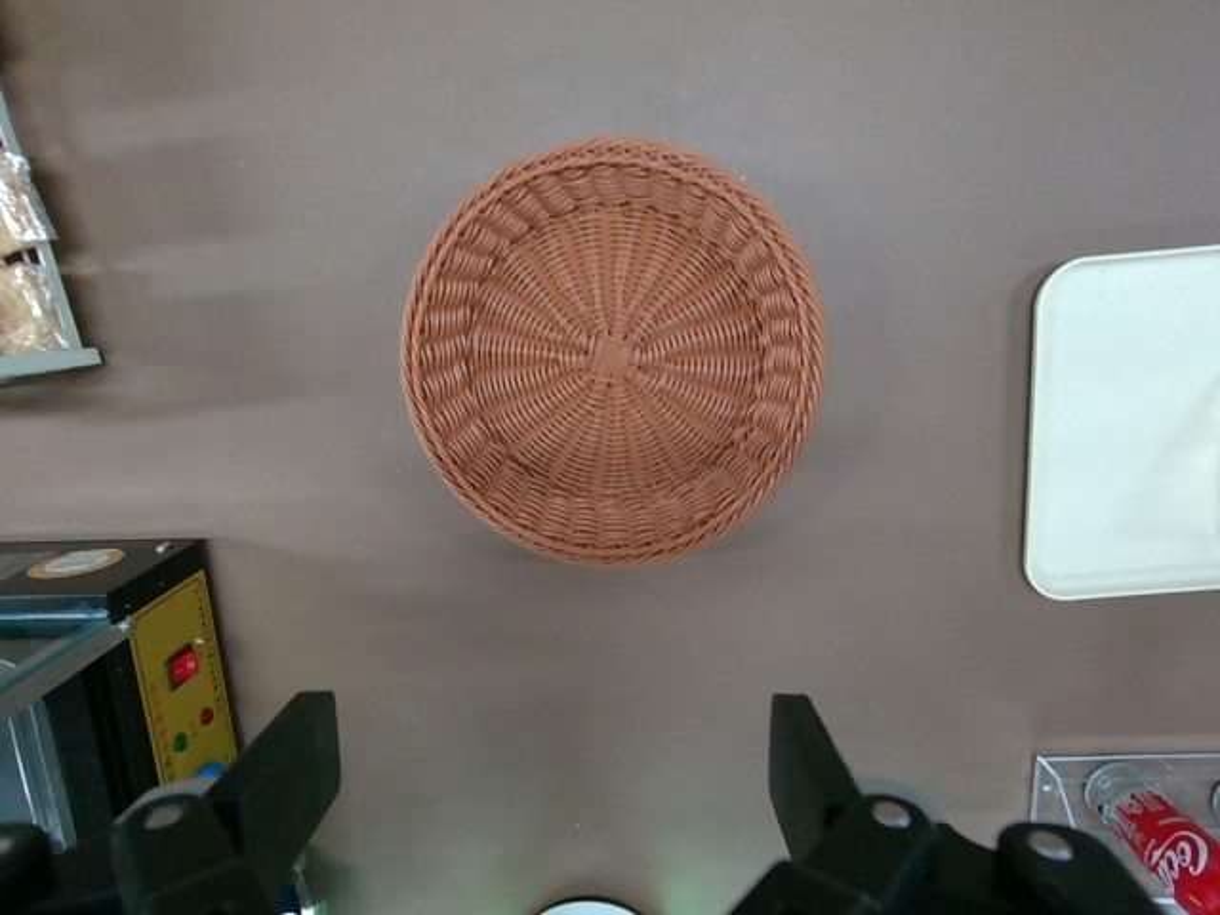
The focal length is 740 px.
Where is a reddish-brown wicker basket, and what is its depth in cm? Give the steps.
Pixel: (616, 334)
Edge pixels: (512, 538), (713, 166)
Apparent size = √((713 − 512)² + (538 − 166)²) = 423 px
True size ≈ 29.1 cm
Depth = focal length × true size / apparent size = 740 × 29.1 / 423 = 50.9 cm
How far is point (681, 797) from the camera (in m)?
0.654
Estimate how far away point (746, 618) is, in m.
0.611
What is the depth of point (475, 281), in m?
0.532
